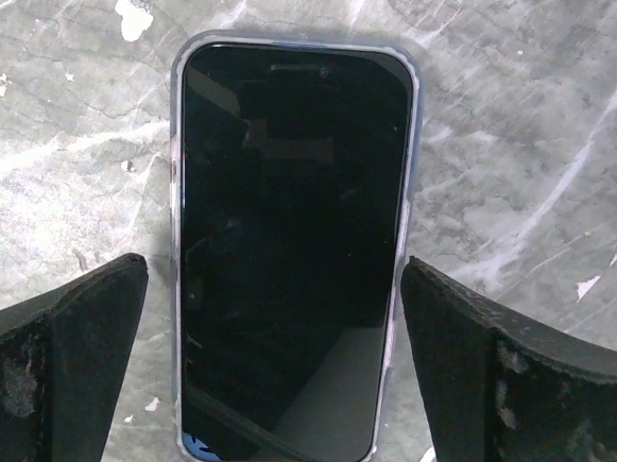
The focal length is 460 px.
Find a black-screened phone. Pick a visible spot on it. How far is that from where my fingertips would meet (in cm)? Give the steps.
Where the fingertips would meet: pixel (272, 263), depth: about 14.9 cm
Black-screened phone: pixel (288, 250), depth: about 15.1 cm
Ahead = object depth - fingertip depth = 15.1 - 14.9 = 0.2 cm
Right of the fingertips: about 0.5 cm
Down from the fingertips: about -0.4 cm
Total distance = sqrt(ahead^2 + right^2 + down^2) = sqrt(0.2^2 + 0.5^2 + (-0.4)^2) = 0.7 cm
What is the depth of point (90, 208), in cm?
15.5
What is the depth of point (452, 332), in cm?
10.1
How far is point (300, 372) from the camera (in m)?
0.159
